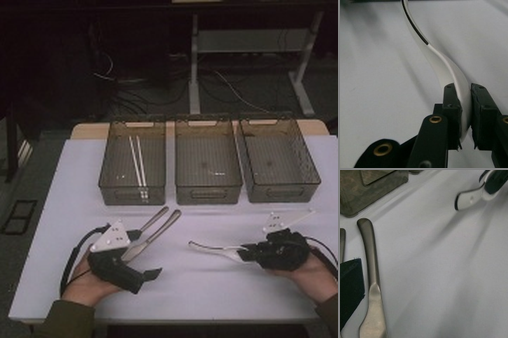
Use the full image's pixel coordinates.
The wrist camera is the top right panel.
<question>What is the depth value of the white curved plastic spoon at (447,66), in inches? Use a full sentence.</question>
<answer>The white curved plastic spoon at (447,66) sits 4.4 inches from the camera.</answer>
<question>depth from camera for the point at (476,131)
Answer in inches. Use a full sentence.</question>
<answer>From the lens, the point at (476,131) is about 3.0 inches away.</answer>
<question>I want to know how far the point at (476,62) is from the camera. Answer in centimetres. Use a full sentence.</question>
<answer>The point at (476,62) is at a depth of 15.4 centimetres.</answer>
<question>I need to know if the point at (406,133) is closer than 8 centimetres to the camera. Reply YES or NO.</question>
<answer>NO</answer>
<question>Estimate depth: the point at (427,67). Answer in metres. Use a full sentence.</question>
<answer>The range from the camera to the point at (427,67) is 0.172 metres.</answer>
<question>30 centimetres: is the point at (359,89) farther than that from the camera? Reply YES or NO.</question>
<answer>NO</answer>
